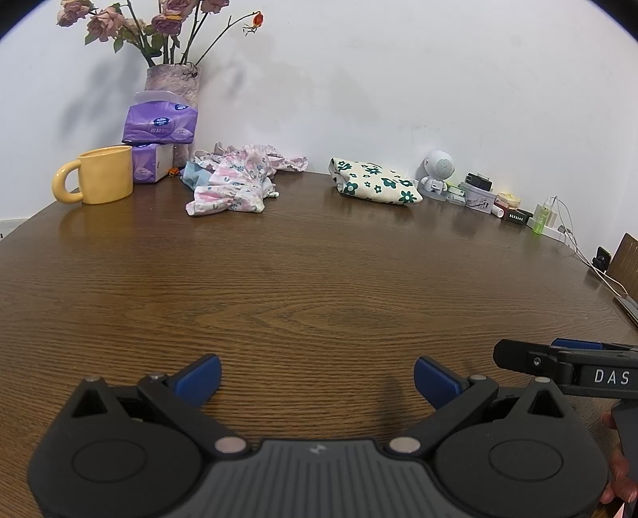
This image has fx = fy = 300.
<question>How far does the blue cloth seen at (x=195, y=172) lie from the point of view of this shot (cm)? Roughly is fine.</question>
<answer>40 centimetres</answer>
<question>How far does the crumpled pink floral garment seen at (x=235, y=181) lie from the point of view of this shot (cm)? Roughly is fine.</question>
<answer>38 centimetres</answer>
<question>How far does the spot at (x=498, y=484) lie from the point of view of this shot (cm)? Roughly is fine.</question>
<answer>4 centimetres</answer>
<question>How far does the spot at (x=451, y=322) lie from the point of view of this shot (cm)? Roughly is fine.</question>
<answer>23 centimetres</answer>
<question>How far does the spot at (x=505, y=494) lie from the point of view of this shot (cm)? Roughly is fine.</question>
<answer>4 centimetres</answer>
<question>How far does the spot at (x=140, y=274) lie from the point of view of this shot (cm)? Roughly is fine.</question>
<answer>21 centimetres</answer>
